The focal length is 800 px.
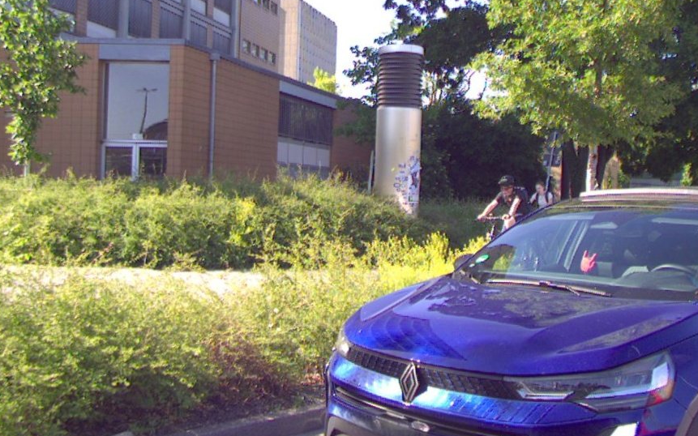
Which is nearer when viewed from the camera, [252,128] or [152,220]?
[152,220]

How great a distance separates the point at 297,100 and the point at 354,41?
7827 millimetres

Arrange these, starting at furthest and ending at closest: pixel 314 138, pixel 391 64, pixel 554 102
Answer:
pixel 314 138
pixel 391 64
pixel 554 102

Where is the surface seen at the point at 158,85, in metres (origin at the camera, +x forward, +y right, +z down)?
(25.10, -6.07, -4.05)

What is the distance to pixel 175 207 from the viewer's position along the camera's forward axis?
13.5 m

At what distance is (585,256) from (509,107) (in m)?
6.19

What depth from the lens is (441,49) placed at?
3589 centimetres

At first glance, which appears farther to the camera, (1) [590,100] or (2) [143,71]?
(2) [143,71]

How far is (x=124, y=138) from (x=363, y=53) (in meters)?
7.40

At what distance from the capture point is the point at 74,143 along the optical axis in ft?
71.1

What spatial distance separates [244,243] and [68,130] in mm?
10543

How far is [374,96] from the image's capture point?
67.5 feet

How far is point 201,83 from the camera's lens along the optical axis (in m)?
22.0

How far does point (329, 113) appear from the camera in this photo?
32.3 m

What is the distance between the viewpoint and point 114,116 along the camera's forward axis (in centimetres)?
2253

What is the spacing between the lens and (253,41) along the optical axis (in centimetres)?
5556

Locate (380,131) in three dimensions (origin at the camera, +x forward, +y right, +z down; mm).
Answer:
(16819, 637, -1736)

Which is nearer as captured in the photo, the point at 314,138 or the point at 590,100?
the point at 590,100

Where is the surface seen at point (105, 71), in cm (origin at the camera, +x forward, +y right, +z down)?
(2192, -679, -392)

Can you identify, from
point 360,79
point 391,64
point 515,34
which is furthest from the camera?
point 360,79

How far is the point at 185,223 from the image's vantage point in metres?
13.6

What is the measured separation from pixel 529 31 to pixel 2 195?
9.78 metres

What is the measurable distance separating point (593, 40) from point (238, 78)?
16333mm
